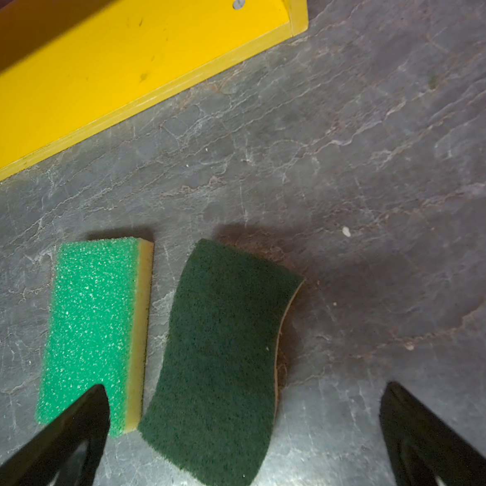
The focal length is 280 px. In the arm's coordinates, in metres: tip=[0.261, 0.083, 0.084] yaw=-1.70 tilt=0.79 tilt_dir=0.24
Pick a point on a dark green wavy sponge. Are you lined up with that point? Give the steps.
Dark green wavy sponge: pixel (221, 354)
Where the gripper would land if it went straight down: (272, 374)
Error right in the image ≈ -0.026 m
Error up in the image ≈ 0.009 m
Image right, in the arm's axes = (cos(yaw), sin(yaw)) = (cos(-1.70), sin(-1.70)) = (-0.129, -0.992)
Image up, in the arm's axes = (-sin(yaw), cos(yaw)) = (0.992, -0.129)
Move = error right × image right + error up × image up = -0.026 × (-0.129, -0.992) + 0.009 × (0.992, -0.129) = (0.012, 0.025) m
Target = tip + move = (0.261, 0.083) + (0.012, 0.025) = (0.273, 0.108) m
Distance to move = √(0.012² + 0.025²) = 0.028 m
Lined up (within 0.02 m)? 0.028 ≥ 0.02, so no
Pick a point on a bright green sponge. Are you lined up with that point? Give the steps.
Bright green sponge: pixel (96, 329)
Where the gripper would land if it went straight down: (272, 374)
Error right in the image ≈ -0.116 m
Error up in the image ≈ 0.020 m
Image right, in the arm's axes = (cos(yaw), sin(yaw)) = (cos(-1.70), sin(-1.70)) = (-0.129, -0.992)
Image up, in the arm's axes = (-sin(yaw), cos(yaw)) = (0.992, -0.129)
Move = error right × image right + error up × image up = -0.116 × (-0.129, -0.992) + 0.020 × (0.992, -0.129) = (0.035, 0.112) m
Target = tip + move = (0.261, 0.083) + (0.035, 0.112) = (0.296, 0.195) m
Distance to move = √(0.035² + 0.112²) = 0.117 m
Lined up (within 0.02 m)? 0.117 ≥ 0.02, so no
